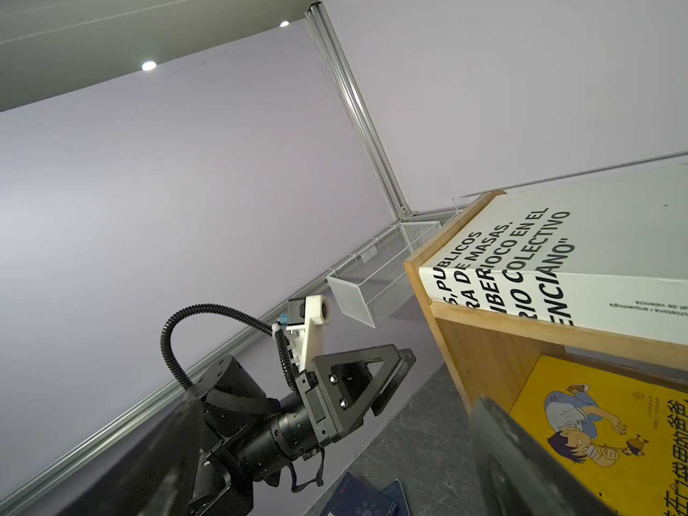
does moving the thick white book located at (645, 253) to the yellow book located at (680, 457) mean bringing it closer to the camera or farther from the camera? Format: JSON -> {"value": "farther"}
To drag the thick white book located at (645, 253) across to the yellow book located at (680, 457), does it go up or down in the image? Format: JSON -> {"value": "down"}
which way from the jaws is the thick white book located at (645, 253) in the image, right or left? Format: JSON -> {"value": "right"}
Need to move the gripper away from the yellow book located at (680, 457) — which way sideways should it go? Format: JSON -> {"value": "left"}
